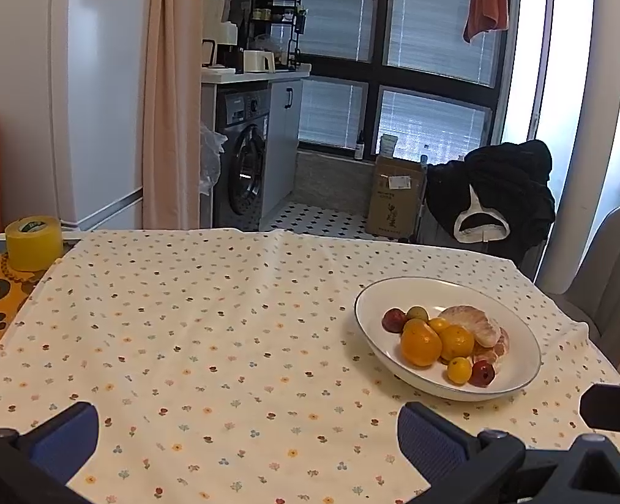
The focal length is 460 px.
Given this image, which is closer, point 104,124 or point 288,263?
point 288,263

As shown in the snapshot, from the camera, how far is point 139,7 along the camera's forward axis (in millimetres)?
1069

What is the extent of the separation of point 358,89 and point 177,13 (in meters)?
1.856

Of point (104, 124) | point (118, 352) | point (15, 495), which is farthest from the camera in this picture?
point (104, 124)

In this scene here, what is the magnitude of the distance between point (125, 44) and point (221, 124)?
0.692 meters

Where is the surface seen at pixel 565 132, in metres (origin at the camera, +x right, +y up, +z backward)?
(0.966, 0.463, -1.483)

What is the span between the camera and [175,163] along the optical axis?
133.7 centimetres

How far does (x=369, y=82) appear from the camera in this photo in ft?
9.207

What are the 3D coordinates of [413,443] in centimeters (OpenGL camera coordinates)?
(3.1, -5.4, -12.2)

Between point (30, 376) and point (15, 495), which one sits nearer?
point (15, 495)

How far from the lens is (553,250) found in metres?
1.402

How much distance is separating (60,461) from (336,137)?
3036mm

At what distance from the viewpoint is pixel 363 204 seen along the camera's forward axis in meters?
2.965

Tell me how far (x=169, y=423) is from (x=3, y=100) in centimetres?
101.1

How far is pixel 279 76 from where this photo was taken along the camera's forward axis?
2254 millimetres

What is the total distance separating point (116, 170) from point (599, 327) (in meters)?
1.474

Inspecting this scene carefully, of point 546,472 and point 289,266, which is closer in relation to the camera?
point 546,472

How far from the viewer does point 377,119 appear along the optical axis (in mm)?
2894

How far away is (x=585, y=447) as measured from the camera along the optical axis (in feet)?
0.260

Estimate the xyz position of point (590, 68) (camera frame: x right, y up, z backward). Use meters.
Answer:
(0.910, 0.602, -1.174)

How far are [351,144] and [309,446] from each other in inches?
110.83

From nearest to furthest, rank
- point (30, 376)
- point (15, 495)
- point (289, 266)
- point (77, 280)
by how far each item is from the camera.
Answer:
point (15, 495)
point (30, 376)
point (77, 280)
point (289, 266)

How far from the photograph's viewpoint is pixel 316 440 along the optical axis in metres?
0.335
